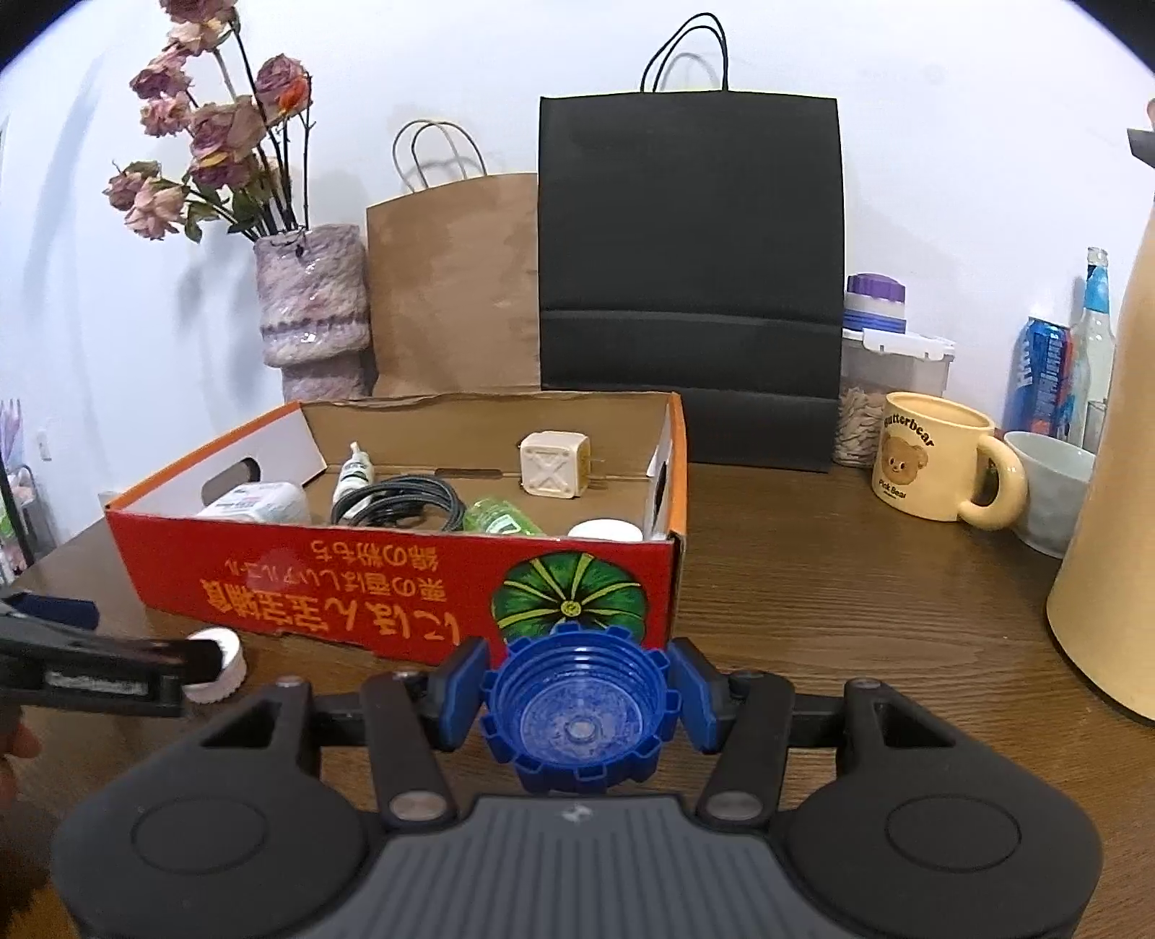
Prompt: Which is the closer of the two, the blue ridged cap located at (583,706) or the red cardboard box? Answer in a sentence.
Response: The blue ridged cap sits closer.

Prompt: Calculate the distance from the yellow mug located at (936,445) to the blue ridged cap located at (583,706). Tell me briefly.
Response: Around 32.8 centimeters, point to point.

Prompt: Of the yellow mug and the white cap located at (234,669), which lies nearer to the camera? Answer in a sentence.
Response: The nearer one is the white cap.

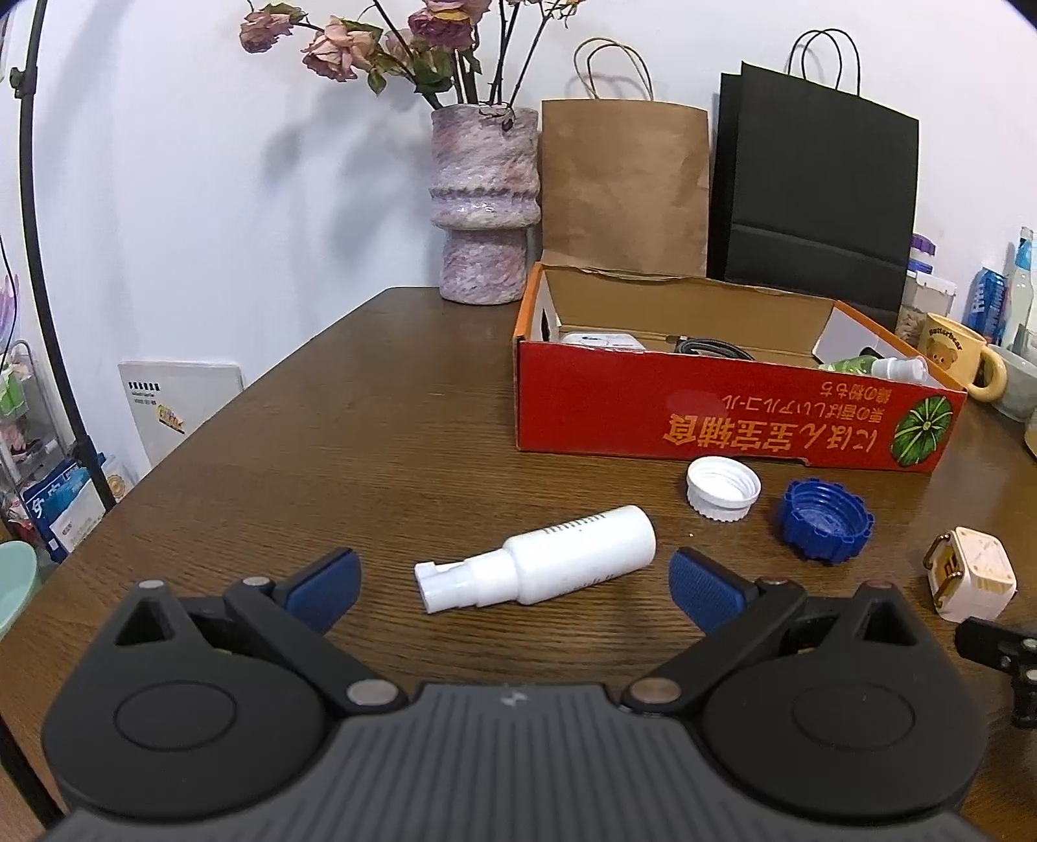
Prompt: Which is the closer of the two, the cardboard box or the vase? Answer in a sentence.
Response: The cardboard box sits closer.

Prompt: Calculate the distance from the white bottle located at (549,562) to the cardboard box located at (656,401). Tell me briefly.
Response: Around 12.2 centimeters, point to point.

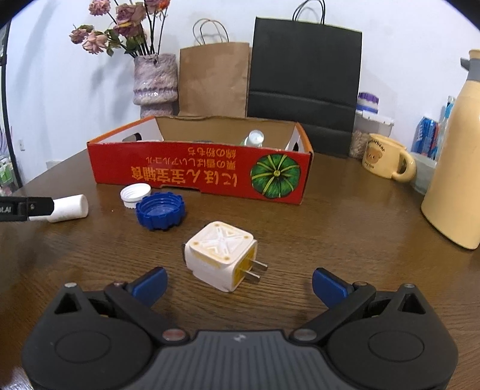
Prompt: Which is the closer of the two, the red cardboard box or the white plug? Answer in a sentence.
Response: The white plug sits closer.

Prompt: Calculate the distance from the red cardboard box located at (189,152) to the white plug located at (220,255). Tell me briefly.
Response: Around 15.4 centimeters, point to point.

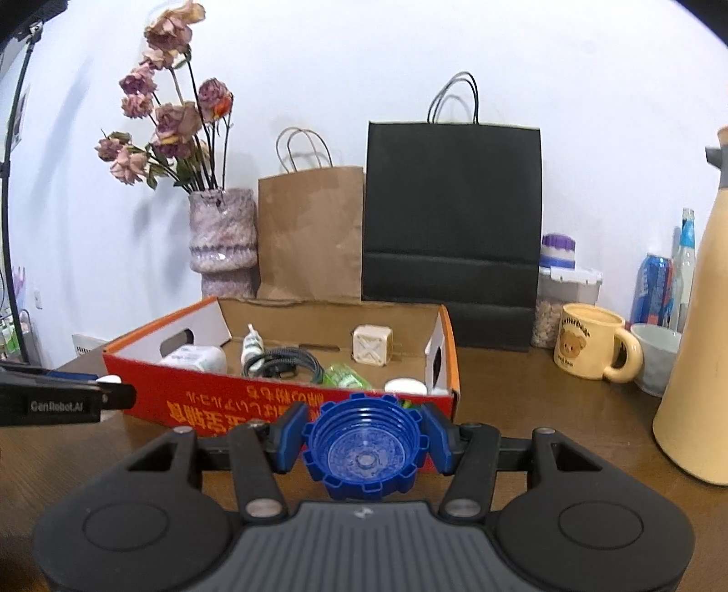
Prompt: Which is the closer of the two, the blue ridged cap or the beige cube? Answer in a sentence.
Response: The blue ridged cap sits closer.

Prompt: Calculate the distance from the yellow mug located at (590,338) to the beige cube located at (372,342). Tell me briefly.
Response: Around 27.2 centimeters, point to point.

